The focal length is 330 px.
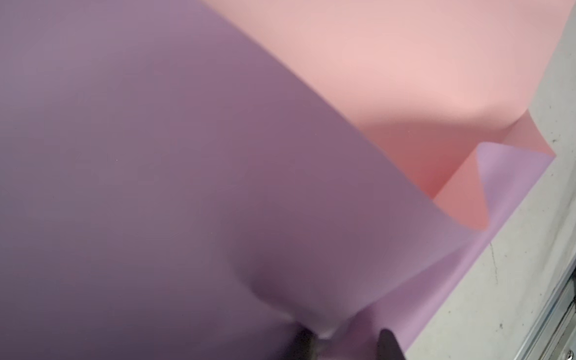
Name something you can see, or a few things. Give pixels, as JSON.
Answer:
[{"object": "wrapping paper", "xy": [91, 126]}]

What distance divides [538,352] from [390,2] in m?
0.249

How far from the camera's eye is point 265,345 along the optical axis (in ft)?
0.298

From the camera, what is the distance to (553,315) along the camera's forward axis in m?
0.205

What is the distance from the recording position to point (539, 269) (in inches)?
6.82

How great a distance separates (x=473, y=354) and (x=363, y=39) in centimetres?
15.9

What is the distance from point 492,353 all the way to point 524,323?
3.4 cm

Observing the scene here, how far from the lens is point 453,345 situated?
0.471ft

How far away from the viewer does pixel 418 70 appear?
7.8 cm

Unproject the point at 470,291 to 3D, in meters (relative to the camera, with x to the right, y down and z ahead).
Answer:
(0.083, 0.047, 0.140)

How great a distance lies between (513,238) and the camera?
0.148 meters

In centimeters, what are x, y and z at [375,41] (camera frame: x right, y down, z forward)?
(2.0, -2.9, 7.1)

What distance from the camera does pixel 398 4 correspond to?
0.232ft

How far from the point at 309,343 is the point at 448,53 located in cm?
8.0

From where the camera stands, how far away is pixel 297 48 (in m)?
0.067
